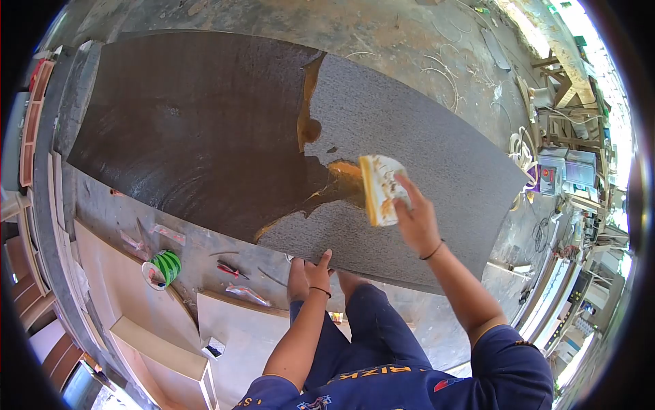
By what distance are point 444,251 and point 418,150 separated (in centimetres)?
30.2

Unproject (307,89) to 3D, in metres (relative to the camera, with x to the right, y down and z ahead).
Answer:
(-0.034, -0.268, 0.447)

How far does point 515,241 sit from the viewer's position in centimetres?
130.7

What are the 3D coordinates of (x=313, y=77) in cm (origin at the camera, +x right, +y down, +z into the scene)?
(-2.0, -29.2, 43.0)

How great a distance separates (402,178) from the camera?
1.126 ft

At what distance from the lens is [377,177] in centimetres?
40.5

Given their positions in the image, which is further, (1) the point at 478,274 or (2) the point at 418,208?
(1) the point at 478,274

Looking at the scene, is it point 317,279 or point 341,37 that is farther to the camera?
point 341,37

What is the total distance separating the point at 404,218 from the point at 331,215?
0.232 metres

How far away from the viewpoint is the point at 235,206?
50.4 cm

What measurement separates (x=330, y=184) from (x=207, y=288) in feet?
3.488

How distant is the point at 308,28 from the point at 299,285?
126.4 centimetres

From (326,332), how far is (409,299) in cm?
95.5

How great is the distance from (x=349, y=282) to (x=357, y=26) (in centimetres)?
130.3

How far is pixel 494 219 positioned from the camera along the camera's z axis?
607 millimetres

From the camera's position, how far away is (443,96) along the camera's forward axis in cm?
100.0

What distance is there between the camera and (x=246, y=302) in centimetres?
108.6

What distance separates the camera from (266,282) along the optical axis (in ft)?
3.642

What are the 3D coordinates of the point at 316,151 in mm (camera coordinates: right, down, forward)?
(-14, -123, 503)

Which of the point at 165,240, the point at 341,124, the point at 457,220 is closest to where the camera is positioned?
the point at 341,124

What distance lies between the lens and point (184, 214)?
475mm

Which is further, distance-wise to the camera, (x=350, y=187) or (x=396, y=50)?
(x=396, y=50)

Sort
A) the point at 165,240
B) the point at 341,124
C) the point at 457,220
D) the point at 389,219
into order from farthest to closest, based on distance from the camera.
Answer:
the point at 165,240 → the point at 457,220 → the point at 341,124 → the point at 389,219
